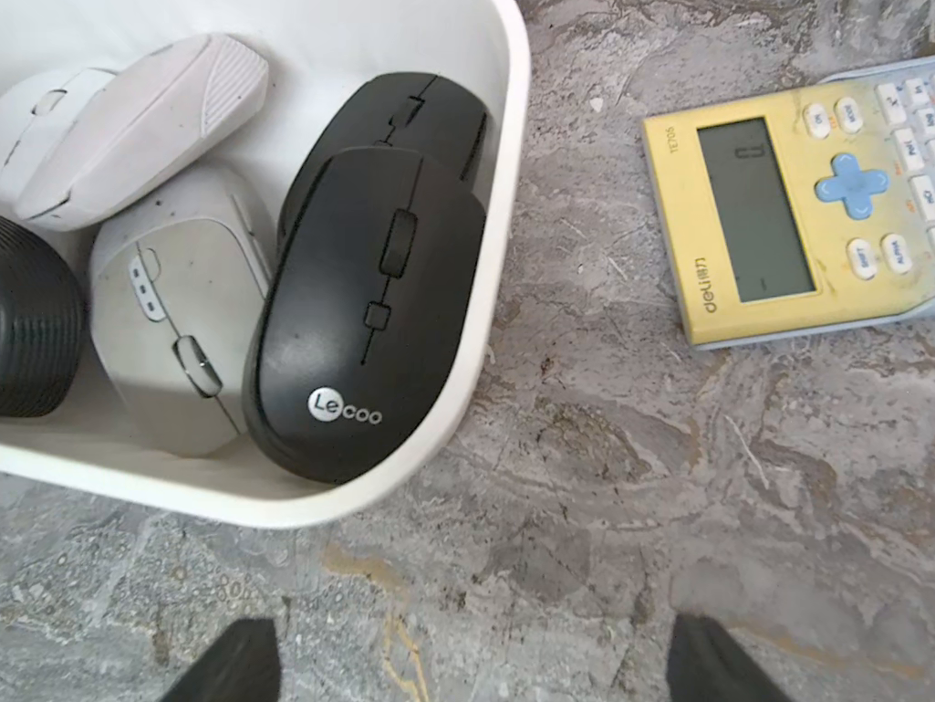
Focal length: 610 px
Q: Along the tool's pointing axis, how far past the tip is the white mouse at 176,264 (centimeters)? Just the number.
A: 11.9
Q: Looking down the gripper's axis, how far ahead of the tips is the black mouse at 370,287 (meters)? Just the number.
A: 0.092
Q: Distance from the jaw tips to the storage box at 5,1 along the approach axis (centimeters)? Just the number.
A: 18.8
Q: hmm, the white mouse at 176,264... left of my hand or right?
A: left
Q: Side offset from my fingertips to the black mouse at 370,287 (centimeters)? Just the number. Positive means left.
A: 3.2
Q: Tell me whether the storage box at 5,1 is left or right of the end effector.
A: left
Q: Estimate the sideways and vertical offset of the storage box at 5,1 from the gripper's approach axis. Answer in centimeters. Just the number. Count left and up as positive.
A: [18.0, 7.9]
